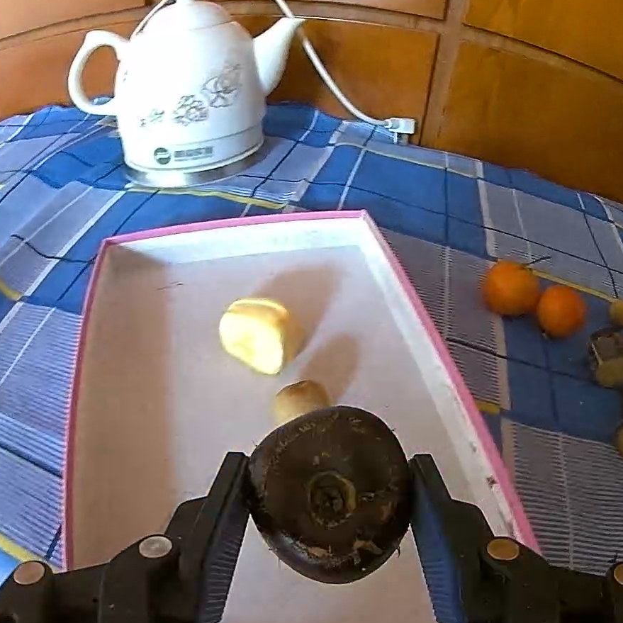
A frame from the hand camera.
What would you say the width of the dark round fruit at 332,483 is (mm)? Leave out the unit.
41

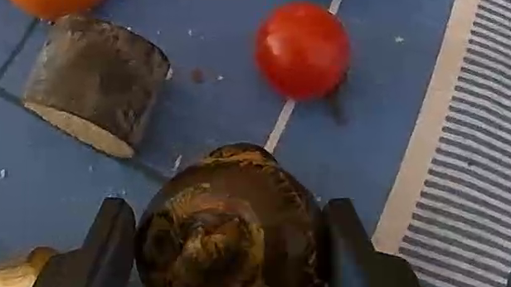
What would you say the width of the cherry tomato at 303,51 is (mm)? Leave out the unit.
26

